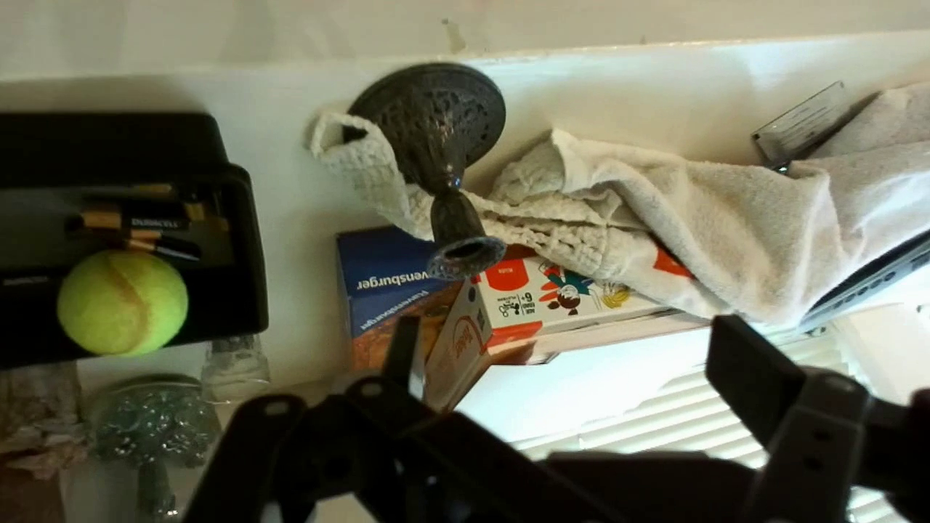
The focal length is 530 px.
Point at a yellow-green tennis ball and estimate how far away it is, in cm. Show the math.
Pixel: (121, 302)
Edge pixels: (122, 250), (122, 355)
Apparent size = 355 - 250 = 105 px
Physical size ≈ 5.7 cm
Distance from the camera = focal length · physical size / apparent size = 530 · 5.7 / 105 = 28.8 cm
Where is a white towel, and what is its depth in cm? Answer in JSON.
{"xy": [727, 211], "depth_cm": 37.2}
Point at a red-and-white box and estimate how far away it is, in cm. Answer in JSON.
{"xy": [509, 306], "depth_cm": 33.8}
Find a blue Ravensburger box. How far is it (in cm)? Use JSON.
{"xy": [381, 272], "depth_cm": 35.7}
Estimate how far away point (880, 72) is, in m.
0.378
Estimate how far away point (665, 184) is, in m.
0.362
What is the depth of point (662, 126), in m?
0.361
